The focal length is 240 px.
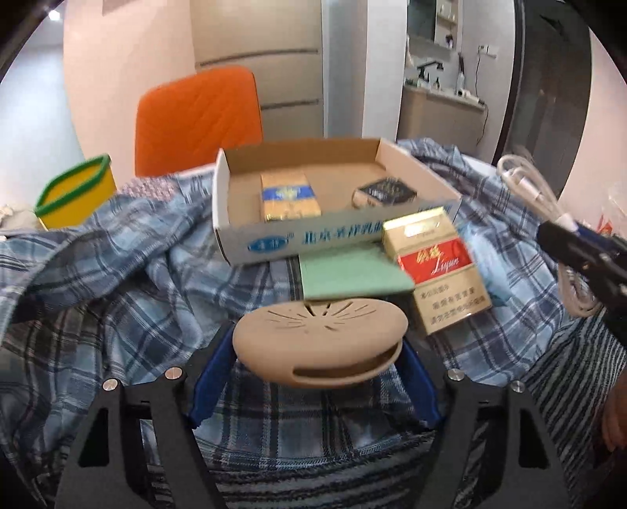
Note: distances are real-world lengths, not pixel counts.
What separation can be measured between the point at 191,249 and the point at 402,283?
0.19 m

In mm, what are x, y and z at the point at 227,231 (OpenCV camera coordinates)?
(-59, -21, 161)

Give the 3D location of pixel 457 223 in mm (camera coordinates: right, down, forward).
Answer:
(172, -45, 247)

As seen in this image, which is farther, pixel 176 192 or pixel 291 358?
pixel 176 192

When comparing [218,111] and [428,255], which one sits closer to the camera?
[428,255]

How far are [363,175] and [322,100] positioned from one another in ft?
2.66

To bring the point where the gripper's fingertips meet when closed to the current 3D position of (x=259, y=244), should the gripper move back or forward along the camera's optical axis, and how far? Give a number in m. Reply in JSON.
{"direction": "forward", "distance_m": 0.046}

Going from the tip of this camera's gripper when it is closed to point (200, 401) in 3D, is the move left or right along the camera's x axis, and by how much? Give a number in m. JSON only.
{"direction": "left", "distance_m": 0.037}

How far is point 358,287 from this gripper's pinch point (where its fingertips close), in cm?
3.9

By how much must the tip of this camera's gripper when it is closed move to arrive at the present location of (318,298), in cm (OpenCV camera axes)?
(0.3, -1.3, 1.1)

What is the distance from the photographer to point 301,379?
0.248 feet

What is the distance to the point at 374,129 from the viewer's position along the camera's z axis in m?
1.12

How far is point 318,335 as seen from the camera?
0.09m

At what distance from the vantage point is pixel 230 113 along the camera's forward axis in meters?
0.46

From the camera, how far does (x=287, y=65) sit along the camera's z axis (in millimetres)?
716

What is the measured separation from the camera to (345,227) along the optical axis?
7.42 inches

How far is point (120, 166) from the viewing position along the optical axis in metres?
1.09

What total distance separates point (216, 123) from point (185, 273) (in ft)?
1.55

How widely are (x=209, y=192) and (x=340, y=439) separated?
12.00 inches

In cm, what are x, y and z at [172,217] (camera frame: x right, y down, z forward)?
(-16.0, -5.0, 23.9)

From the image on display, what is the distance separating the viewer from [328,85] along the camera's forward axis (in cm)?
124.6

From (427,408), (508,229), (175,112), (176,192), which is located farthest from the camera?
(175,112)

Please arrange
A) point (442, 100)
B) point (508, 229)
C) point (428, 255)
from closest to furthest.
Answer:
point (428, 255) < point (508, 229) < point (442, 100)

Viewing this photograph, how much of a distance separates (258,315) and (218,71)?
1.965 feet

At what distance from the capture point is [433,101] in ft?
3.40

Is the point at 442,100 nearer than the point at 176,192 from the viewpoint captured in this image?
No

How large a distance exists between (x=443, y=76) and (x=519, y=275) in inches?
79.43
